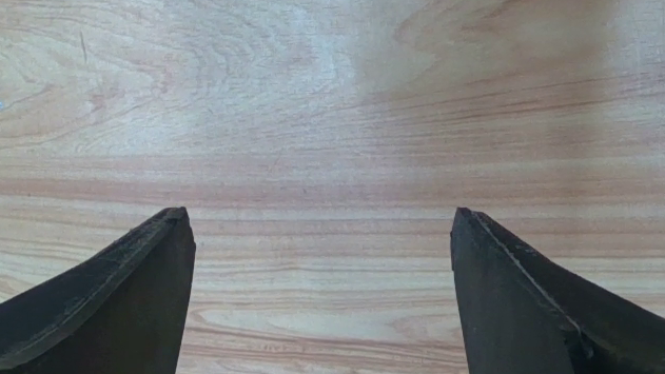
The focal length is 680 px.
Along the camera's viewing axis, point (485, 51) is 7.4 inches out.
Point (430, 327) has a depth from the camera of 9.0 inches.
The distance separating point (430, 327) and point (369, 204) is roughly 1.9 inches.
